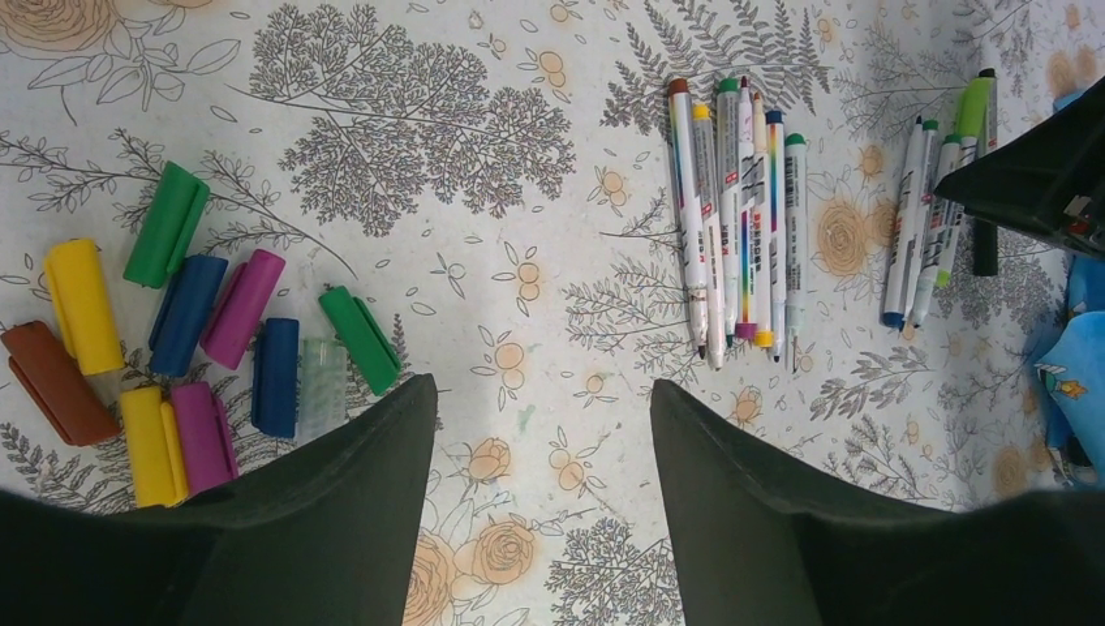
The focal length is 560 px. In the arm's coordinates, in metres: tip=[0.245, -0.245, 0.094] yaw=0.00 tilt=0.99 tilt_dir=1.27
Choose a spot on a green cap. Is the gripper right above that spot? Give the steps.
Green cap: at (181, 192)
Spot straight below the gripper: (460, 375)
Error right in the image ≈ -0.097 m
Error up in the image ≈ 0.061 m
Image right, in the arm's axes = (cos(yaw), sin(yaw)) = (cos(0.00), sin(0.00)) = (1.000, 0.000)
Image up, in the arm's axes = (-sin(yaw), cos(yaw)) = (0.000, 1.000)
Move = error right × image right + error up × image up = -0.097 × (1.000, 0.000) + 0.061 × (0.000, 1.000) = (-0.097, 0.061) m
Goal = tip + move = (0.245, -0.245) + (-0.097, 0.061) = (0.148, -0.184) m
Length of the move = √((-0.097)² + 0.061²) = 0.115 m
Lined up (within 0.02 m)? 0.115 ≥ 0.02, so no
